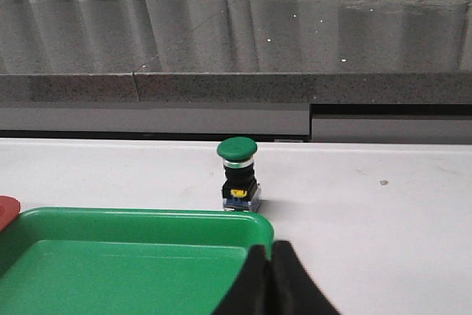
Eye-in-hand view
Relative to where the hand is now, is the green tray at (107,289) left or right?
left
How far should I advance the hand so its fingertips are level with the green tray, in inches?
7.2
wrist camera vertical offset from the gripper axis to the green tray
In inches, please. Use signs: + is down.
5.8
